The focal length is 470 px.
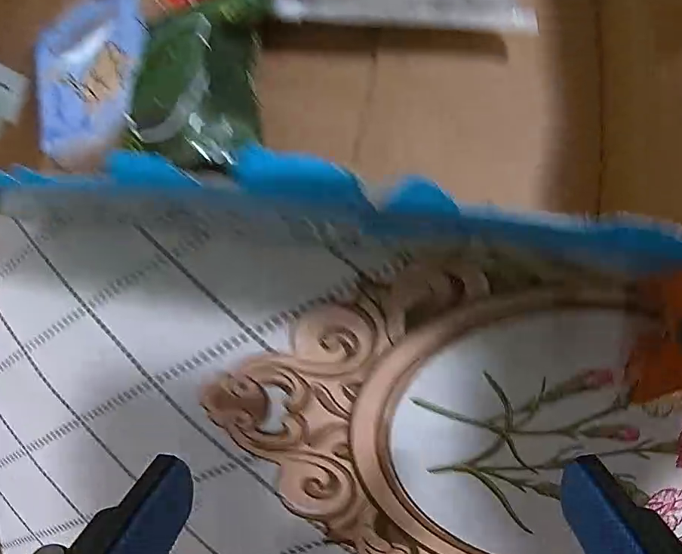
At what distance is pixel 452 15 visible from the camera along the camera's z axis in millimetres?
175

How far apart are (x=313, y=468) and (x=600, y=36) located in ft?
0.885

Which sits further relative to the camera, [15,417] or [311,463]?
[15,417]

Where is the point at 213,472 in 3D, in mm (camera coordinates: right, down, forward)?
(-66, 97, 212)

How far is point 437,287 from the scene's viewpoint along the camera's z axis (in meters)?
0.206

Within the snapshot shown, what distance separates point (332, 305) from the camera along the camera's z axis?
21.1 centimetres

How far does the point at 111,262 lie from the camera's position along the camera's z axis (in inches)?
9.00

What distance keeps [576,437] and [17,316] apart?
32.3 centimetres

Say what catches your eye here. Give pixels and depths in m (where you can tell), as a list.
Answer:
- green packet (198,84): 0.167 m
- cardboard box (657,61)
- light blue packet (84,75): 0.201 m

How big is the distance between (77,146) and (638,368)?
29.3 cm

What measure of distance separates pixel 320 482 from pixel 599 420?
140 mm

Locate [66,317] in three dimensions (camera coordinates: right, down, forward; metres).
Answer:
(-0.157, 0.019, 0.230)

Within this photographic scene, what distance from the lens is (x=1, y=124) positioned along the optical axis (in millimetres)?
192

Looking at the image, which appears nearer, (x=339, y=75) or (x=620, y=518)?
(x=620, y=518)

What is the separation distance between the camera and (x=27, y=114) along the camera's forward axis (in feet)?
0.685

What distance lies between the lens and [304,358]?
0.211 meters

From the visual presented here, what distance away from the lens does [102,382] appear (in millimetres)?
224

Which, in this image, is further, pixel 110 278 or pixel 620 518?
pixel 110 278
